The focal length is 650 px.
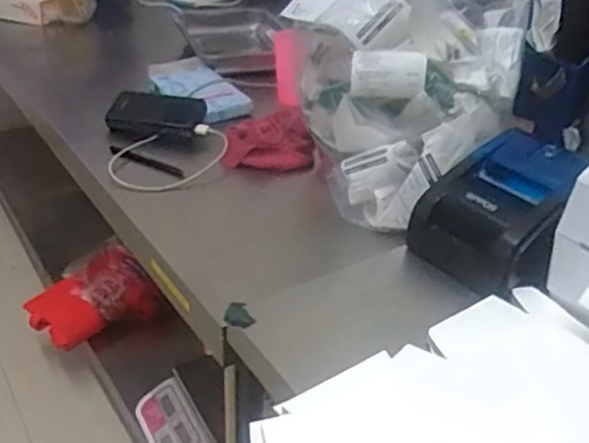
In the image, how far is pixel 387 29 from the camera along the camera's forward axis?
2.421ft

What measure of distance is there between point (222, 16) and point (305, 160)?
2.200 feet

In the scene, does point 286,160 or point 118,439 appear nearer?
point 286,160

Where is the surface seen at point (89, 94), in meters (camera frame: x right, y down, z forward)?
(-0.421, -0.262, 1.312)

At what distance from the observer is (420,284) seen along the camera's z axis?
68.1 centimetres

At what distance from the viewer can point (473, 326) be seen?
599mm

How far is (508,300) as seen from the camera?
62.9cm

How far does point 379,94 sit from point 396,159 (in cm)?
7.4

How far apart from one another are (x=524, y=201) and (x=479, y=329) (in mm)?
134

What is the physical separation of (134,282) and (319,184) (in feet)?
2.632

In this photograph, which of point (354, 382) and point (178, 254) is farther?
point (178, 254)

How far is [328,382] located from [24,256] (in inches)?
67.49

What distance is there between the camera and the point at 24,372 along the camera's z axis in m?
1.579

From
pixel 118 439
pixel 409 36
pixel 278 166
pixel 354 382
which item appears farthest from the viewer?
pixel 118 439

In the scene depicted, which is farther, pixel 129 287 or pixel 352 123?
pixel 129 287

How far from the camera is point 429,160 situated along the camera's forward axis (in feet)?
2.357

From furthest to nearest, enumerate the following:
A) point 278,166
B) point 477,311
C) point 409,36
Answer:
point 278,166 → point 409,36 → point 477,311

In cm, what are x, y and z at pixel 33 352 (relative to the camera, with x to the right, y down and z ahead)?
(-66.3, 33.3, 162.4)

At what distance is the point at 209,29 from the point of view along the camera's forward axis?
1.426 m

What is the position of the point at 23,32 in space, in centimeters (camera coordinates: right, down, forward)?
(-58.9, -41.0, 137.7)

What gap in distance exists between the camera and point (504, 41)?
735 millimetres

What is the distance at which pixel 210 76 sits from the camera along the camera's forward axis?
3.634 feet

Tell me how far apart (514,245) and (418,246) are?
0.103 metres
